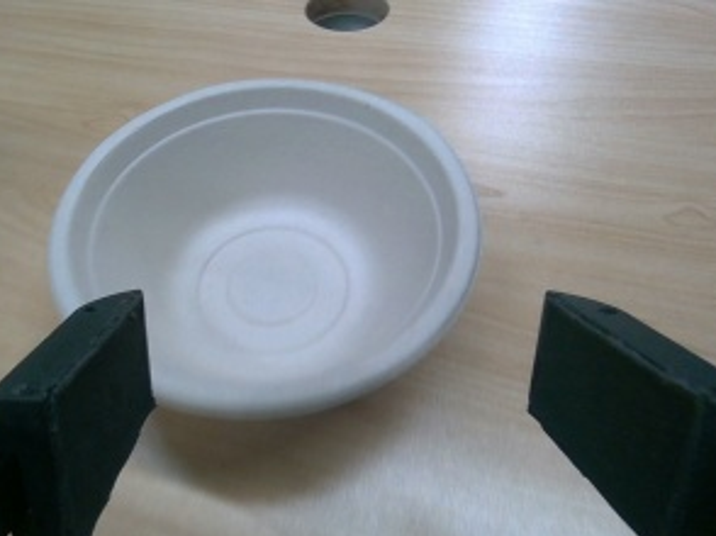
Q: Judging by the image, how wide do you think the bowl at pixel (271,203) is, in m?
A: In reality, the bowl at pixel (271,203) is 0.133 meters wide.
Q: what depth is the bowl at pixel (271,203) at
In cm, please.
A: In camera coordinates, the bowl at pixel (271,203) has a depth of 21.5 centimeters.
